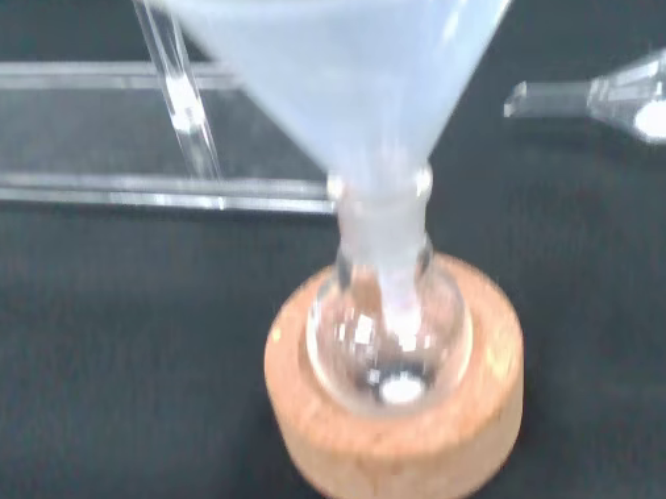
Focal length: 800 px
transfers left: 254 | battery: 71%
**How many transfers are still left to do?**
254 transfers

**For the log: distance between the spot at (370, 187) and the spot at (652, 125), in inches?**
7.7 inches

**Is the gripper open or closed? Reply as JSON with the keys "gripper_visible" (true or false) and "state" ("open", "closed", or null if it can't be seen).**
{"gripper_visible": false, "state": null}

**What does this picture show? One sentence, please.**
It shows a blurry view of a plastic funnel placed in a round glass flask on a cork ring, with other clear glassware around it on a dark surface.

**Is the round-bottom flask @ (392, 342) farther from the camera than the spot at (73, 274)? (yes/no)**
no

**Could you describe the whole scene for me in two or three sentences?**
A translucent plastic funnel sits in the neck of a small clear glass flask, which rests in a thick cork ring on a dark surface. Clear glass tubes or rods lie behind it on the left, and part of another piece of clear glassware shows at the right edge. The picture is rather blurry.

**Of the two, the spot at (90, 241) and the spot at (370, 187), which is closest to the camera?**
the spot at (370, 187)

